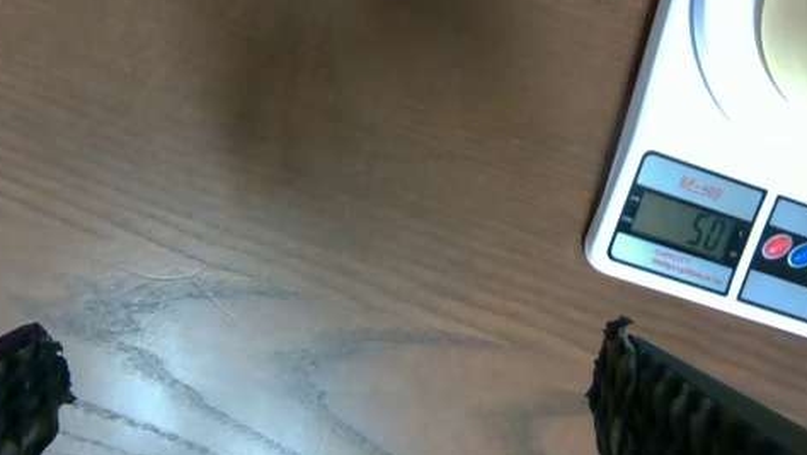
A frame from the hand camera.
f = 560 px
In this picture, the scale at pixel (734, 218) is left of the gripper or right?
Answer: right
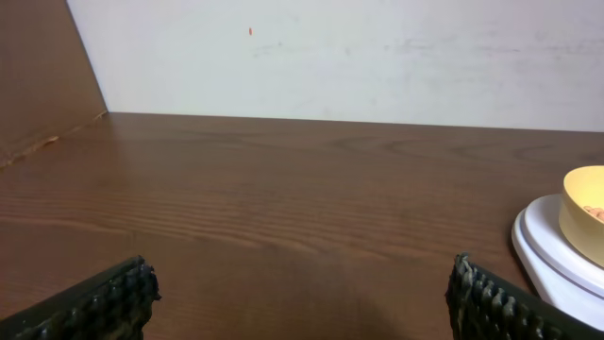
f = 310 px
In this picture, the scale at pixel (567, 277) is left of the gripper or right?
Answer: right
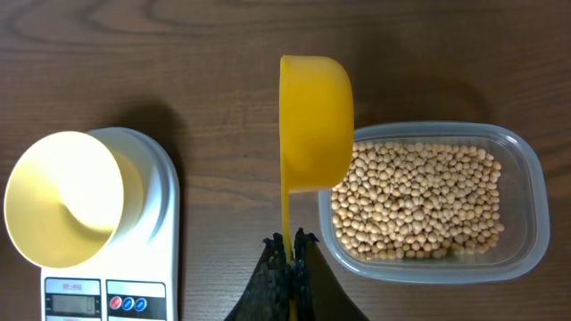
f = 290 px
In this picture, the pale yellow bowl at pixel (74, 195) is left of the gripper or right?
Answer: left
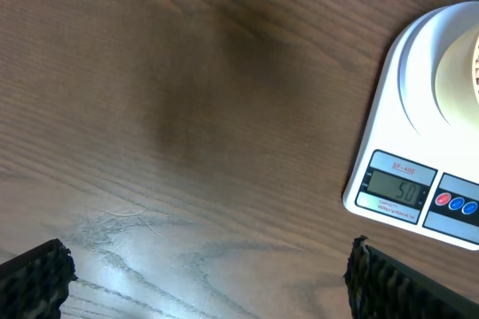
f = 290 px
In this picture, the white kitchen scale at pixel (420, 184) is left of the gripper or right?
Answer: right
